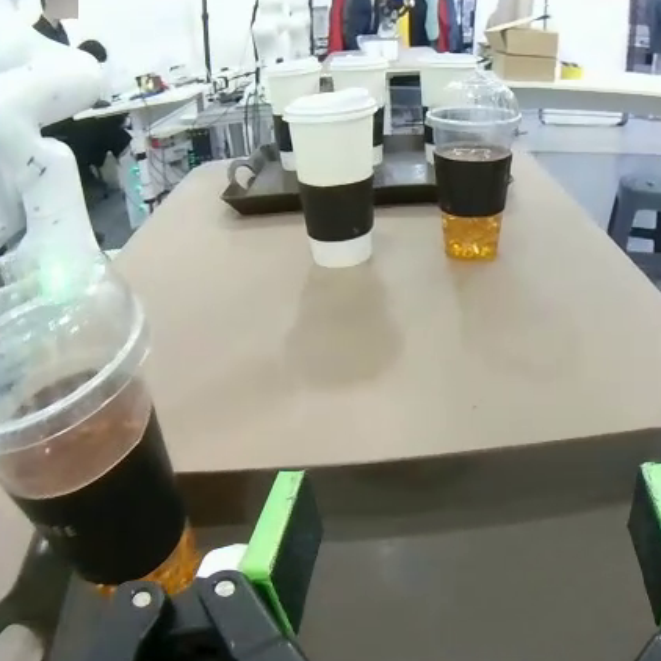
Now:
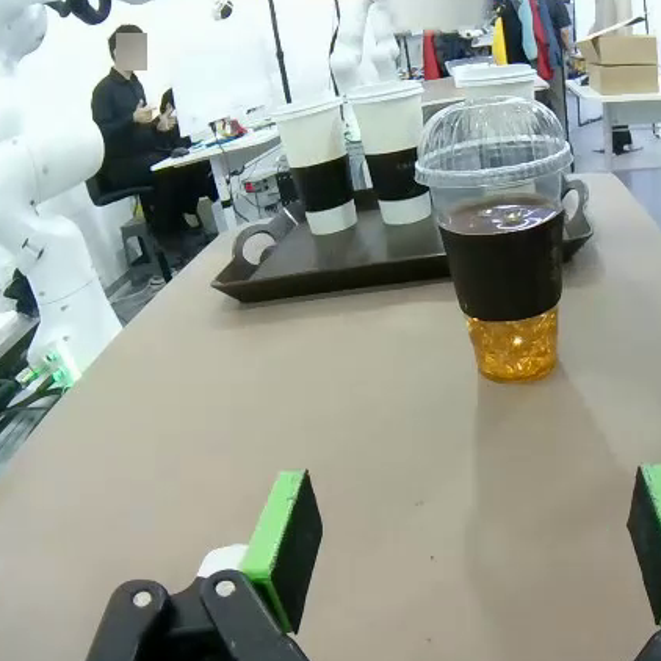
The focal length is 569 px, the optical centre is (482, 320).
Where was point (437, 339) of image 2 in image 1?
[410, 237]
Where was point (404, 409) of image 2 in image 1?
[400, 272]
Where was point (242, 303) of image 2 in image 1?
[241, 214]
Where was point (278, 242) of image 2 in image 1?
[255, 173]
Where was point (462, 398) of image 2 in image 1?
[438, 268]
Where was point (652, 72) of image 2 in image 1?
[550, 64]
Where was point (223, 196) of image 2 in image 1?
[138, 149]
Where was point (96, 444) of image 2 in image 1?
[154, 301]
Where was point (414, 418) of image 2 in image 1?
[408, 277]
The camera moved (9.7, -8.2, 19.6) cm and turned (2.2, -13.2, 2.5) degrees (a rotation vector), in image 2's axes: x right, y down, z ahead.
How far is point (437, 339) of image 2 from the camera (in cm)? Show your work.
In image 1: (410, 237)
Lens distortion: small
Corrected for the turn = (410, 237) rotated by (-2.2, 13.2, -2.5) degrees = (539, 260)
Parallax in x = 539 - 437 = 102 px
Pixels from centre = 539 - 482 = 57 px
Depth = (focal length * move right - pixels from centre * move ahead) / parallax = (569 * 9.7 - 57 * 19.6) / 102 = (5519.3 - 1117.2) / 102 = 4402.1 / 102 = 43.2 cm
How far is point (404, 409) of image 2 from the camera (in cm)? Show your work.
In image 1: (400, 272)
Lens distortion: small
Corrected for the turn = (400, 272) rotated by (-2.2, 13.2, -2.5) degrees = (530, 295)
Parallax in x = 530 - 404 = 126 px
Pixels from centre = 530 - 482 = 48 px
Depth = (focal length * move right - pixels from centre * move ahead) / parallax = (569 * 9.7 - 48 * 19.6) / 126 = (5519.3 - 940.8) / 126 = 4578.5 / 126 = 36.3 cm
